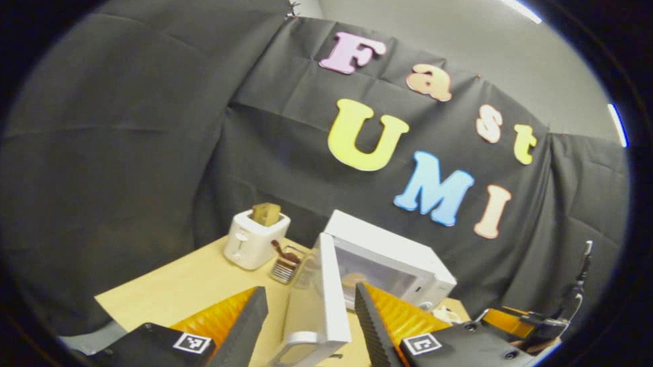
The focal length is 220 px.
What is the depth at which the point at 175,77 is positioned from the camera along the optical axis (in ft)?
1.801

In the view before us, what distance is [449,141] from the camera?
3.112ft

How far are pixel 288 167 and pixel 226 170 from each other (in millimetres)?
315

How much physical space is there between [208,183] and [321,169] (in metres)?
0.584

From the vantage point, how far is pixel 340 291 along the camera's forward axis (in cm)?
31.0

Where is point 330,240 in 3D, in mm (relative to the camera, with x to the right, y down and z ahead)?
(12, 162, 516)

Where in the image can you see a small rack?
(285, 268)

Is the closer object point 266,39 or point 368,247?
point 368,247

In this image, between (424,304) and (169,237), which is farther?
(169,237)

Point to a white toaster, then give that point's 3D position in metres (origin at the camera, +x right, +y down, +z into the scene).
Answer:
[254, 243], at (-0.218, 0.204, 0.595)

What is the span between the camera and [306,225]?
0.985m

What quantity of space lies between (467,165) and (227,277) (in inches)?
46.69

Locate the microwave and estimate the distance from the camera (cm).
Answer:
(392, 256), 54.5 cm

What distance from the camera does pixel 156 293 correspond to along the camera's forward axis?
0.336m

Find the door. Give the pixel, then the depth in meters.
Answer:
(322, 309), 0.265 meters

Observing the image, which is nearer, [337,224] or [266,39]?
[337,224]

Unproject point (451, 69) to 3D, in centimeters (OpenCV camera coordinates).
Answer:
(71.5, -74.8, 89.4)

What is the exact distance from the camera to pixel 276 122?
3.156 ft

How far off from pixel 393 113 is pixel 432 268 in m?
0.808

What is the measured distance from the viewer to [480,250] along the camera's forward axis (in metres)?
0.931

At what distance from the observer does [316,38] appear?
3.138ft

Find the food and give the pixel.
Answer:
[354,279]
